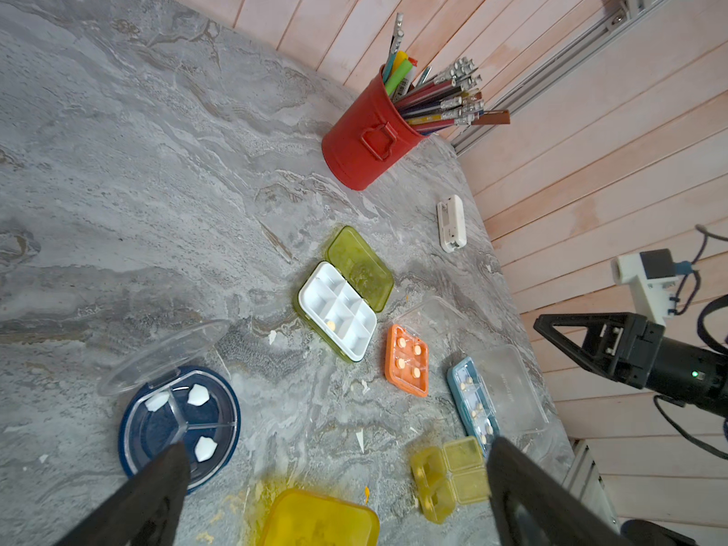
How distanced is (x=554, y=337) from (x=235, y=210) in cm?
36.9

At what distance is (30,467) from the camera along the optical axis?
14.5 cm

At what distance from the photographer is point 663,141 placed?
635 mm

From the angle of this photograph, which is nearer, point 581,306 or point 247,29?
point 247,29

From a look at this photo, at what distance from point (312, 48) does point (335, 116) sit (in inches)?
4.09

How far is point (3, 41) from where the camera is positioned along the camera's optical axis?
0.665ft

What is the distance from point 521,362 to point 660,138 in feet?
1.560

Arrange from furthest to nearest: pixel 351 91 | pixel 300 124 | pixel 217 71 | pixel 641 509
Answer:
1. pixel 641 509
2. pixel 351 91
3. pixel 300 124
4. pixel 217 71

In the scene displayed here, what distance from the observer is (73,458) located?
157mm

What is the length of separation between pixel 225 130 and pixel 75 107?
123 mm

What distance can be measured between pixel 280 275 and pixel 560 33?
73.3cm

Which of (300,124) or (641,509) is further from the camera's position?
(641,509)

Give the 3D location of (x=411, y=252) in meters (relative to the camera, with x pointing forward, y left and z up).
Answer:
(0.487, -0.071, 0.029)

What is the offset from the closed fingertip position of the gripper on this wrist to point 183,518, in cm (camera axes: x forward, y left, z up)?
(9.0, 10.8, -9.6)

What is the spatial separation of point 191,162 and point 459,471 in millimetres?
392

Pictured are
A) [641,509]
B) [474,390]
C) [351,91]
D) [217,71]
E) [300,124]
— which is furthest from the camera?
[641,509]

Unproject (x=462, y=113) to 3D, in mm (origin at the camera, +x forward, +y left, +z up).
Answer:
(329, -100, 153)

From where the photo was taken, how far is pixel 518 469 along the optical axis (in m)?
0.081

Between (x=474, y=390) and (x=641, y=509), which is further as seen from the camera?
(x=641, y=509)

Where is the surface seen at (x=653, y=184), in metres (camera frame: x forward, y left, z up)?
(0.646, -0.553, 0.160)

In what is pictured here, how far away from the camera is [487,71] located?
2.183ft

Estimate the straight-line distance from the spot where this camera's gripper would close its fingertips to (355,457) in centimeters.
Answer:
22.4

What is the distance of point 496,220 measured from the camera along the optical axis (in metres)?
0.827

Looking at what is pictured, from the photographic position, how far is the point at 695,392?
33.1 centimetres

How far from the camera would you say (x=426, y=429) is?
37.1 cm

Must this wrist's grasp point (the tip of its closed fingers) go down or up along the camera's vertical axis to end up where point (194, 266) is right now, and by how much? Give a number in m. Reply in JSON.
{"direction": "up", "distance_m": 0.057}

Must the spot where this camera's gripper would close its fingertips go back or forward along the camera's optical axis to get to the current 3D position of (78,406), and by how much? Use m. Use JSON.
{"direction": "forward", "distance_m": 0.073}
